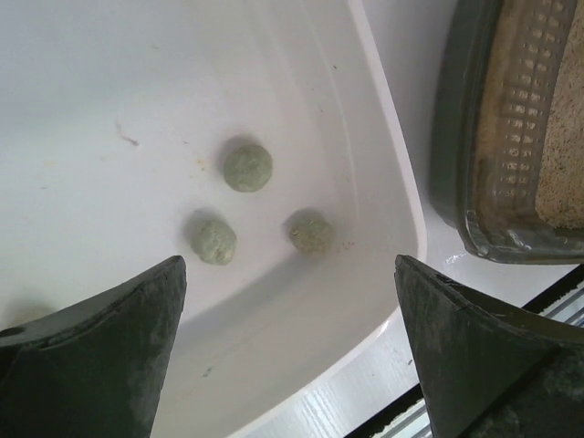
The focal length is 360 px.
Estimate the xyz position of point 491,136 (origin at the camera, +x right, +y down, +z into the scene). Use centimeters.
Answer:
(13.6, -5.8, 24.4)

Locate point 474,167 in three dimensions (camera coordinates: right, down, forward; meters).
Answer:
(0.129, -0.037, 0.252)

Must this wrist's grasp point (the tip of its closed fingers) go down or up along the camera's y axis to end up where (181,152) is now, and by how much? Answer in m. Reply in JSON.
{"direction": "up", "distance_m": 0.064}

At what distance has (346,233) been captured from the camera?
0.291 meters

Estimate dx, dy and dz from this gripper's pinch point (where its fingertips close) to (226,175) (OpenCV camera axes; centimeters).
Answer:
(-4.5, -4.9, 10.0)

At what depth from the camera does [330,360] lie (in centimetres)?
23.6

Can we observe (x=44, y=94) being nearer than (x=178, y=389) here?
Yes

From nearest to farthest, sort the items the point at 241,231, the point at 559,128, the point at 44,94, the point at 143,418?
the point at 143,418
the point at 44,94
the point at 241,231
the point at 559,128

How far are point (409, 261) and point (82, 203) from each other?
205 mm

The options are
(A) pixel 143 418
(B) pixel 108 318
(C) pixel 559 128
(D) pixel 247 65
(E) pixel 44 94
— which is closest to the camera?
(B) pixel 108 318

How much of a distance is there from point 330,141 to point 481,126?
0.105 m

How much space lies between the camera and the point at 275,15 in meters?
0.234

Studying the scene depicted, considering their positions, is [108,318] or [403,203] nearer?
[108,318]

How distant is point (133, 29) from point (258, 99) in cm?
8.8

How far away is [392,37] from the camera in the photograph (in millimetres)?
279

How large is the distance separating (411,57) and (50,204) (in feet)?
0.941

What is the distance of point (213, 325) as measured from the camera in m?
0.277

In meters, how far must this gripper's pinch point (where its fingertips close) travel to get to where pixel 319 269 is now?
0.147

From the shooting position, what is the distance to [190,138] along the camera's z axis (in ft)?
0.794

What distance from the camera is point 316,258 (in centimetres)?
29.2

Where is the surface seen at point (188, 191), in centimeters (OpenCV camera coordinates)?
(-7.5, -2.0, 24.9)

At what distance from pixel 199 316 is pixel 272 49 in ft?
0.665

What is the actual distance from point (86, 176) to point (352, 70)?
179mm

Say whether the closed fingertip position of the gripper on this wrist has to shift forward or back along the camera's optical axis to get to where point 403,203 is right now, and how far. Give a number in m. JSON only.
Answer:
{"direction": "forward", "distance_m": 0.079}

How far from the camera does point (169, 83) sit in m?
0.230

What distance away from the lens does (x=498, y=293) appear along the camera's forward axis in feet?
1.287

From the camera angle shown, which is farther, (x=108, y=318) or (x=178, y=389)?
(x=178, y=389)
